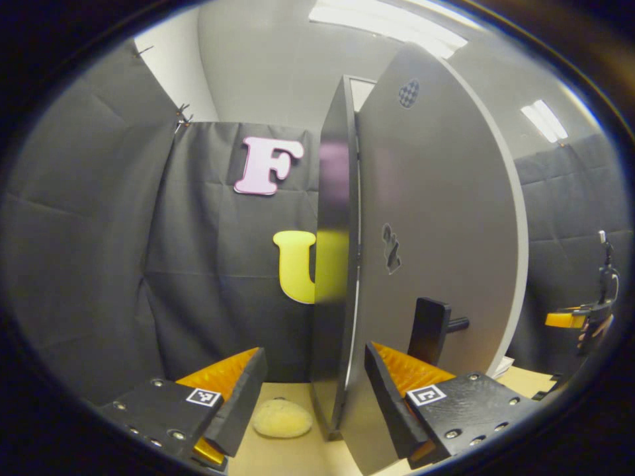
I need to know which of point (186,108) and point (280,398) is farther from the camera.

That's point (186,108).

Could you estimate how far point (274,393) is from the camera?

24.0 inches or so.

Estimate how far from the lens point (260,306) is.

Looks like 28.5 inches.

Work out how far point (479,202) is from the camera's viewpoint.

Around 4.7 inches.

